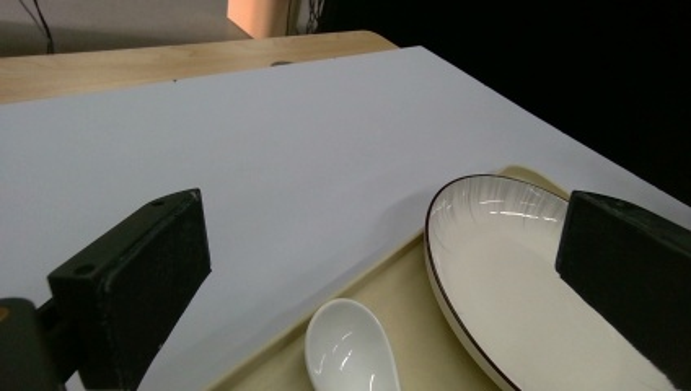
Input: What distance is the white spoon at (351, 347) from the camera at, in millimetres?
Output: 162
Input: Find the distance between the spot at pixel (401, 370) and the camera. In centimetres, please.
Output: 17.8
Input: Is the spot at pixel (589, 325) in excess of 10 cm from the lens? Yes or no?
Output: yes
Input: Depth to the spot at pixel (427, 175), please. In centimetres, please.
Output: 31.3
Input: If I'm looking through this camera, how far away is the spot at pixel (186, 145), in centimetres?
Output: 25.4
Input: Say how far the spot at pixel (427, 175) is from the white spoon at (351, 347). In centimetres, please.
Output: 18.8
